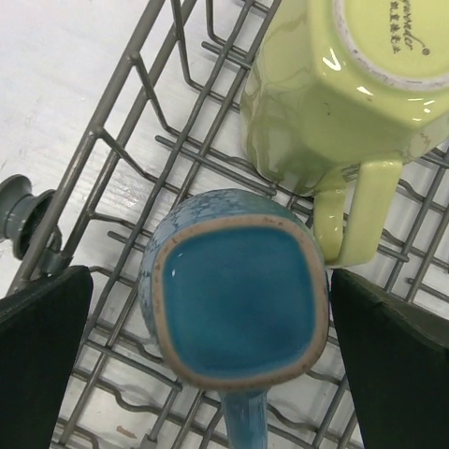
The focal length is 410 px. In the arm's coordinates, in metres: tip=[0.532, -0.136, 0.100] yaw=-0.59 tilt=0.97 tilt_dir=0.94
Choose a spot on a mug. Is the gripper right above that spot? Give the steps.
Mug: pixel (372, 75)
Spot straight below the gripper: (209, 275)
Gap right in the picture ≈ 0.043 m
Gap up in the picture ≈ 0.058 m
Picture right, in the arm's axes = (cos(yaw), sin(yaw)) = (cos(-0.59), sin(-0.59)) = (0.831, -0.556)
Picture up, in the arm's axes = (-sin(yaw), cos(yaw)) = (0.556, 0.831)
Move = gap right × picture right + gap up × picture up = 0.043 × (0.831, -0.556) + 0.058 × (0.556, 0.831) = (0.068, 0.024) m
Goal = tip + move = (0.532, -0.136) + (0.068, 0.024) = (0.600, -0.112) m
Distance to move = √(0.068² + 0.024²) = 0.072 m
Lined up (within 0.02 m)? 0.072 ≥ 0.02, so no
